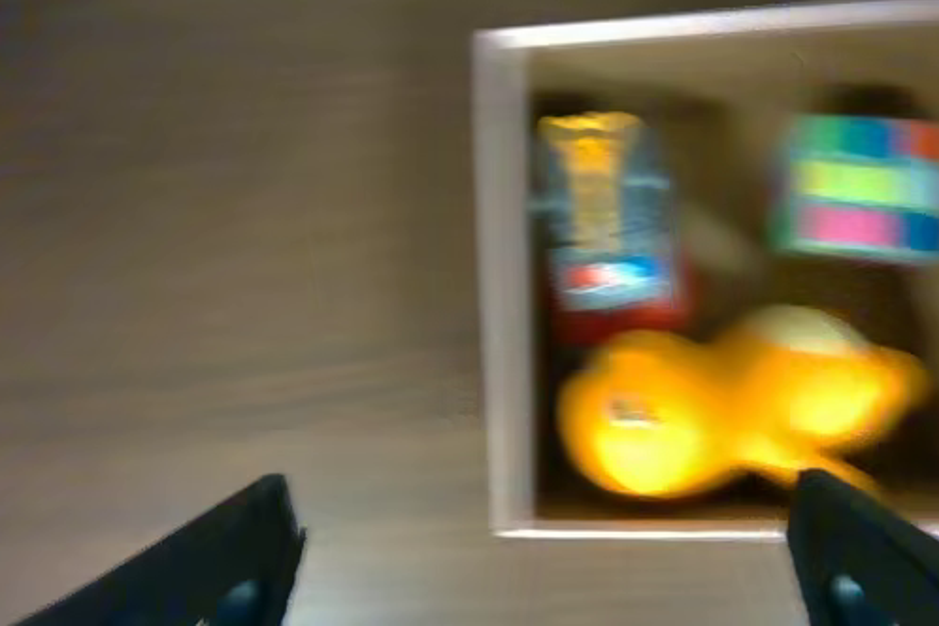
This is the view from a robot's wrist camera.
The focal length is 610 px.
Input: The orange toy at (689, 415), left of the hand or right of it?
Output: Right.
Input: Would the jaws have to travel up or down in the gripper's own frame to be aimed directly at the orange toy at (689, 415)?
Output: Down.
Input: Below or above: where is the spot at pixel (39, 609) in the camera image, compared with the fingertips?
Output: Below.
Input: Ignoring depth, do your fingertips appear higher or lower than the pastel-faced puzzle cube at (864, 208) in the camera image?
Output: Lower.
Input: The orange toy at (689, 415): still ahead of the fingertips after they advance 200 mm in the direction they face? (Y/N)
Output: N.
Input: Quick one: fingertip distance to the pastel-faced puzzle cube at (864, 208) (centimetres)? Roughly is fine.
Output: 21 cm.
